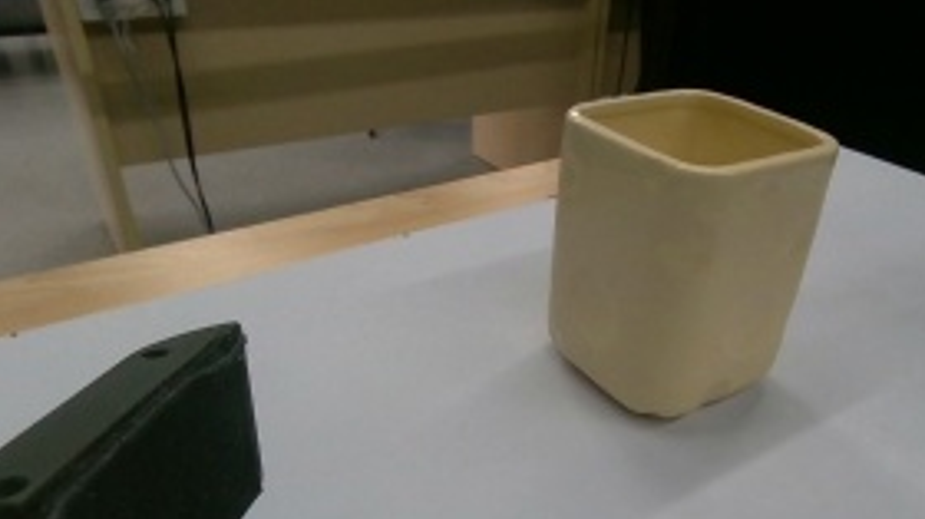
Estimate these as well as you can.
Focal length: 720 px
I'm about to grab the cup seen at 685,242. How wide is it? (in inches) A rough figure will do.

I'd put it at 4 in.

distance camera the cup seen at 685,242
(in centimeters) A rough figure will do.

Close to 25 cm.

